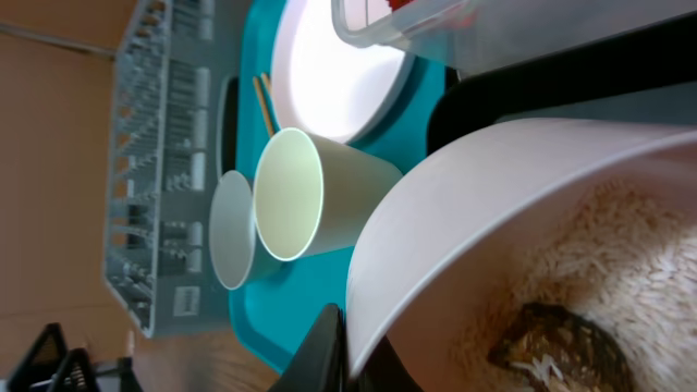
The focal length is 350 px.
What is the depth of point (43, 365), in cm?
45.7
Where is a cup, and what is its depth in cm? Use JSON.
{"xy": [332, 183], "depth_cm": 18.9}
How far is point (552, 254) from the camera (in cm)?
12.5
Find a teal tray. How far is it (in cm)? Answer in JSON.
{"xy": [277, 305], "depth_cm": 37.6}
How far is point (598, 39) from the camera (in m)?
0.134
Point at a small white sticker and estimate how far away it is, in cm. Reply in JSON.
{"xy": [187, 293], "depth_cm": 40.5}
